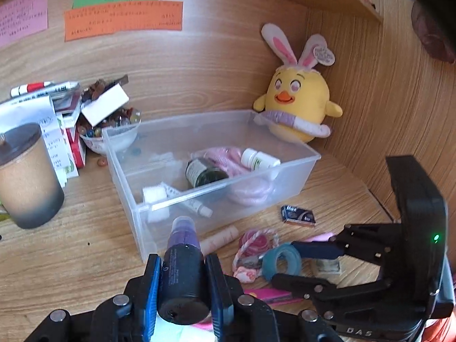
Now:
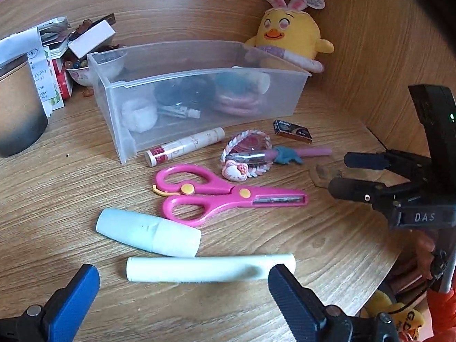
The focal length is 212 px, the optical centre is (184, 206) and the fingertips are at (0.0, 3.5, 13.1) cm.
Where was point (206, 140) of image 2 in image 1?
[221, 241]
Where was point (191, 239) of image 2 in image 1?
[207, 341]
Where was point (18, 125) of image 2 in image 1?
[36, 205]
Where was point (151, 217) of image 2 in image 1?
[176, 325]
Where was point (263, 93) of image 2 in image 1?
[273, 179]
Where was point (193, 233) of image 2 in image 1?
[209, 336]
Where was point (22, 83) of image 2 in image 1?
[38, 163]
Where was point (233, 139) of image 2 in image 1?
[245, 240]
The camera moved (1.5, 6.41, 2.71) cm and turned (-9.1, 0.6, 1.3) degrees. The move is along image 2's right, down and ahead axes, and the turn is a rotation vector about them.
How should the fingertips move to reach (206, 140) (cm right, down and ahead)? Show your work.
Match in image 1: (221, 241)
Lens distortion: small
Corrected for the turn = (221, 241) rotated by (9.1, -0.6, -1.3) degrees = (219, 206)
Parallax in y = 206 − 140 = 66 px
Pixels from centre = 206 − 206 = 0 px
Depth = (focal length × move down − pixels from centre × move ahead) / parallax = (212 × 6.41 − 0 × 2.71) / 66 = (1358.92 − 0) / 66 = 1358.92 / 66 = 20.6 cm
Right of the camera ≈ 2.2 cm
Down from the camera ≈ -6.8 cm
From the fingertips = (right, down, depth) − fingertips = (2.2, -6.8, 20.6) − (0.0, 3.5, 13.1) = (2.2, -10.3, 7.5) cm
Between the fingers? no
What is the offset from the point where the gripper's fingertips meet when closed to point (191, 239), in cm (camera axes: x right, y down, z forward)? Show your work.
Match in image 1: (207, 341)
Lens distortion: too large to triangulate
Depth ≈ 13.4 cm
Right of the camera = (x − centre x) × depth / focal length = (191 − 184) × 13.4 / 212 = 0.4 cm
Down from the camera = (y − centre y) × depth / focal length = (239 − 206) × 13.4 / 212 = 2.1 cm
From the fingertips = (right, down, depth) − fingertips = (0.4, 2.1, 13.4) − (0.0, 3.5, 13.1) = (0.4, -1.4, 0.3) cm
Between the fingers? maybe
